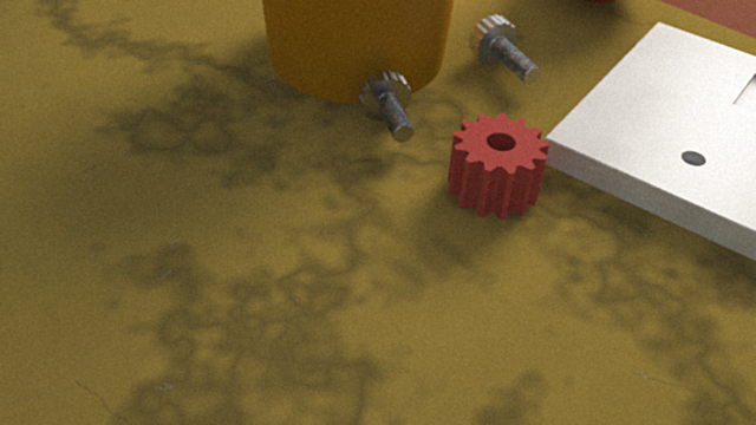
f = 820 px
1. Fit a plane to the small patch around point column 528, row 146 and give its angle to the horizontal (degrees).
0°
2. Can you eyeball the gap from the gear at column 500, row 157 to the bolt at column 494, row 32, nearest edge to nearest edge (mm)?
40 mm
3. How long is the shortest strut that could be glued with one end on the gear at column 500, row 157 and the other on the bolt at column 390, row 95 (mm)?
17 mm
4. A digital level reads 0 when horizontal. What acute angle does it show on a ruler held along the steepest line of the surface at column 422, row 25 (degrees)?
88°
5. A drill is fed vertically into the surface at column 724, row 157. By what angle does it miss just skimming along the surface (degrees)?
90°
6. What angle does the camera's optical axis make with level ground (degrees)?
44°
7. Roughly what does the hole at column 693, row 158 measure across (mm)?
9 mm
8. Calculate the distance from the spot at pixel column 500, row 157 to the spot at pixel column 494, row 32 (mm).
84 mm
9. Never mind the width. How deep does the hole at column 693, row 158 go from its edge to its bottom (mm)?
4 mm
